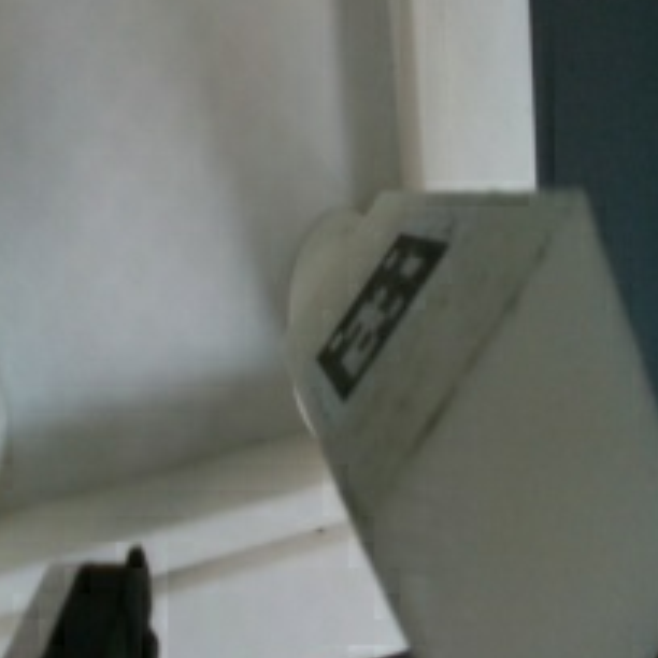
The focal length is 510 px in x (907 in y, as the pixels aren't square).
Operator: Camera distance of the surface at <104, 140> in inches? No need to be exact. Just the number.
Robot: 5
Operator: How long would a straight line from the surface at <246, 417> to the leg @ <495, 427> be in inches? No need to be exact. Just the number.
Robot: 4
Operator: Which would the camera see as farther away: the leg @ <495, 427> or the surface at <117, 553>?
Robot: surface at <117, 553>
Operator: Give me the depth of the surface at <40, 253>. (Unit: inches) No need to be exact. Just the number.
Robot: 5
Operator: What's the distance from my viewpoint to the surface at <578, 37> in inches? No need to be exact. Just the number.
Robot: 6
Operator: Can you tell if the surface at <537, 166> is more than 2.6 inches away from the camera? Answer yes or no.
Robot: Yes
